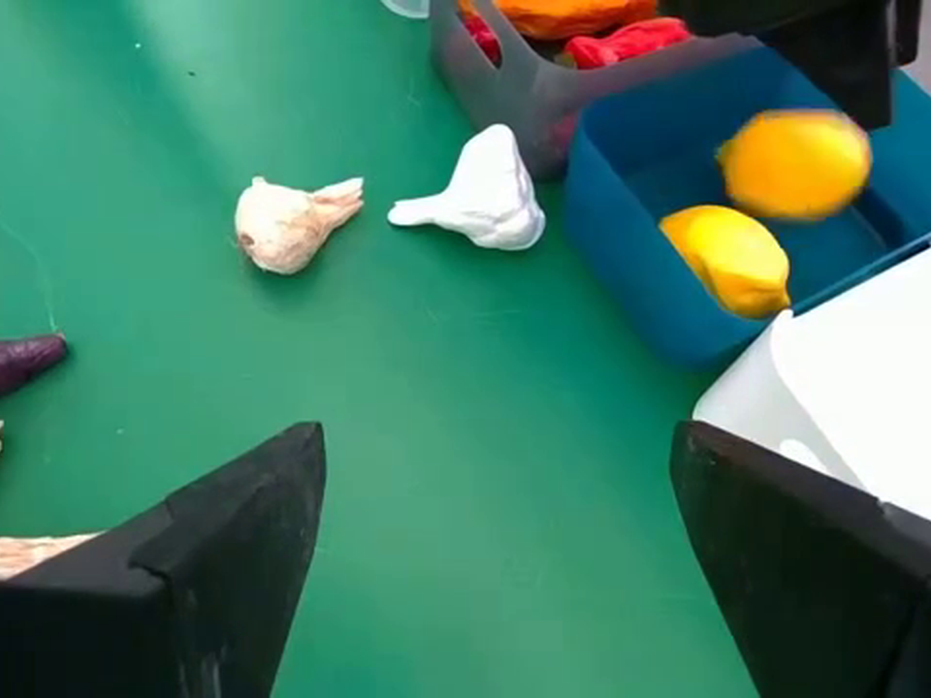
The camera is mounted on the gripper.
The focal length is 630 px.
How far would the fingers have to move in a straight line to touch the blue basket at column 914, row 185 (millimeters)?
352

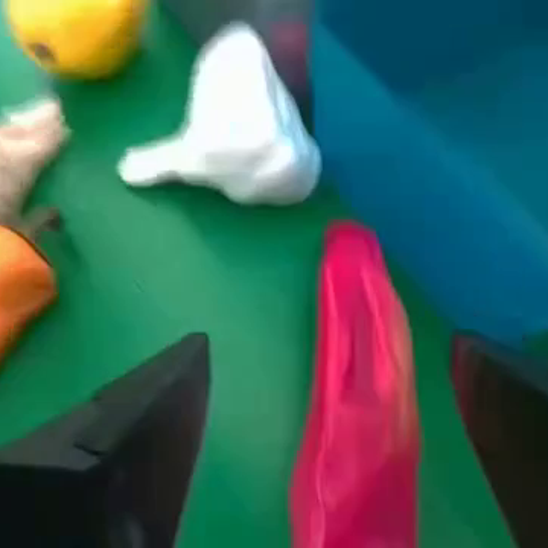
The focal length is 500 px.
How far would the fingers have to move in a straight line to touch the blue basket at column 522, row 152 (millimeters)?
175

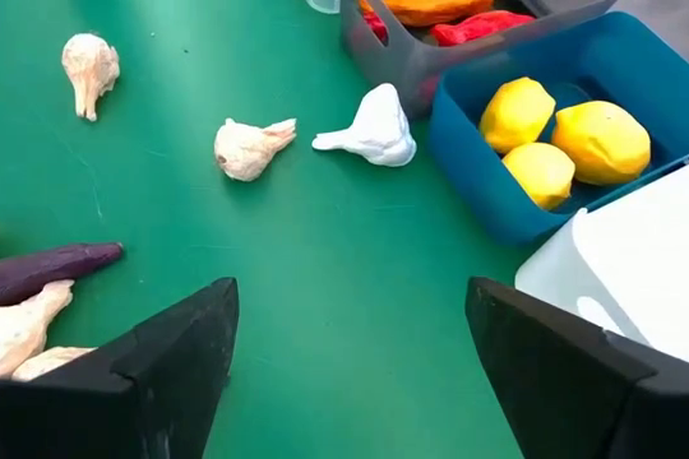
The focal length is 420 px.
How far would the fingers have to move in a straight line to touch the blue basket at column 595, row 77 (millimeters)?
379

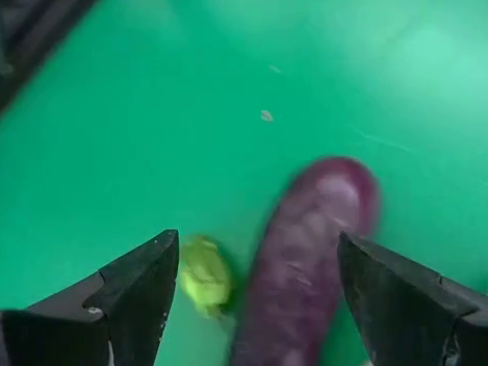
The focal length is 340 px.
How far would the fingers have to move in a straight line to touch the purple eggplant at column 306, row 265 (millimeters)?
29

